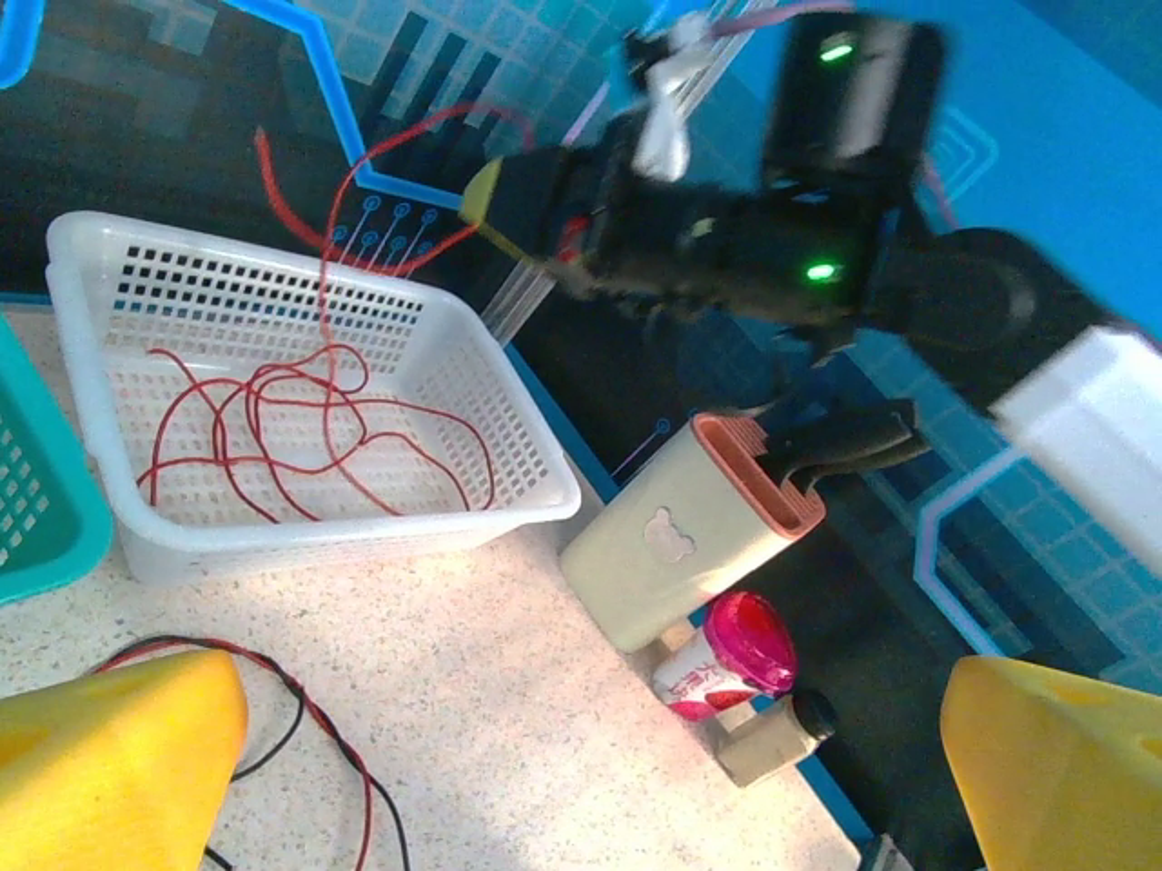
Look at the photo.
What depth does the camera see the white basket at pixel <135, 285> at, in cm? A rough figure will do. 49 cm
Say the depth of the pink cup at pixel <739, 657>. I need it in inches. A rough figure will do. 23 in
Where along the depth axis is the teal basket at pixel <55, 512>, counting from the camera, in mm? 328 mm
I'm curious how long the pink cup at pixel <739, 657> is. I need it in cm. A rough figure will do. 13 cm
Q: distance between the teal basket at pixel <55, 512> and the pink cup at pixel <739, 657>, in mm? 480 mm
